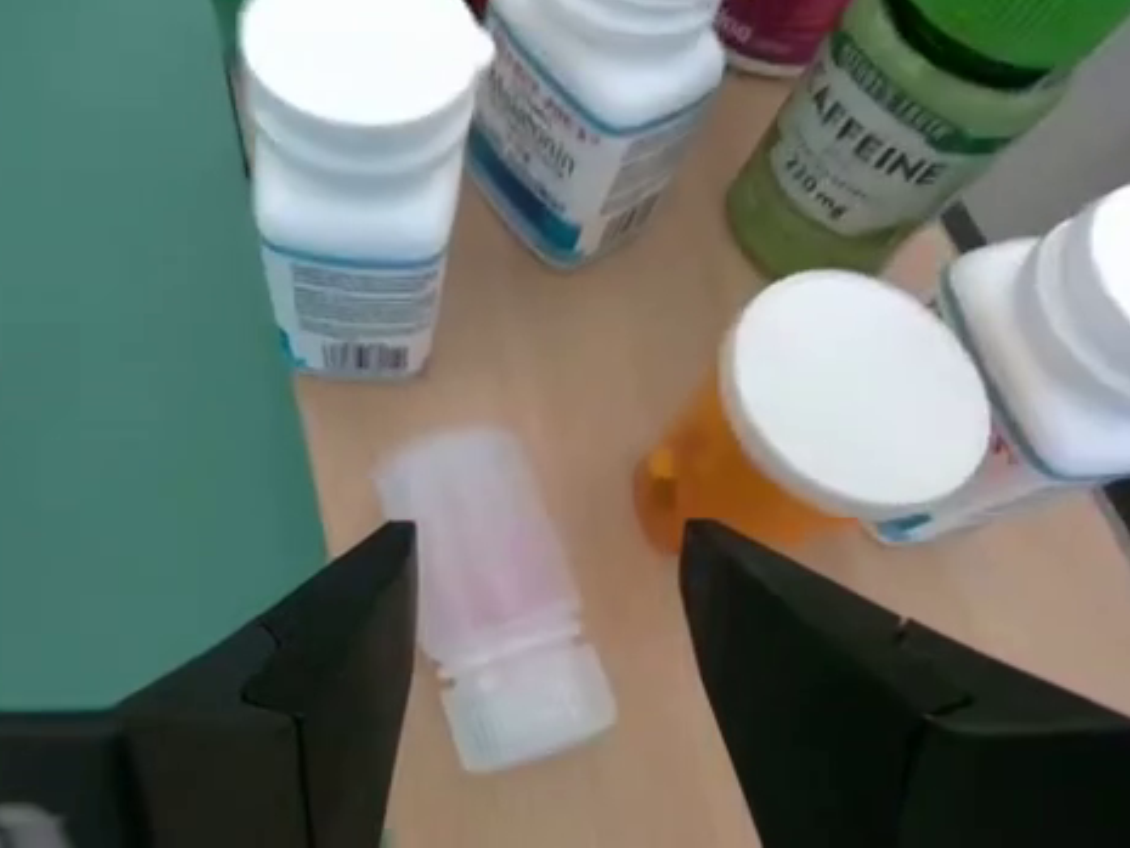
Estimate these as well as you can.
Prompt: Asked which side of the small translucent white bottle at (526, 698) the cap at (849, 382) is on, which answer would be the truth, left or right?
[A] right
[B] left
Response: [A]

Prompt: Seen from the camera, does reaching the small translucent white bottle at (526, 698) from its right put the hand between the cap at (849, 382) and the small translucent white bottle at (526, 698)?
[A] yes
[B] no
Response: [A]

Prompt: In image coordinates where y increases downward, which object has the smaller y value: the small translucent white bottle at (526, 698) or the cap at (849, 382)?
[A] the small translucent white bottle
[B] the cap
Response: [B]

Prompt: Sliding a ruler held flat across the picture from its top edge downward, which of the cap at (849, 382) or the small translucent white bottle at (526, 698) does the ruler reach first?
[A] the cap
[B] the small translucent white bottle
Response: [A]

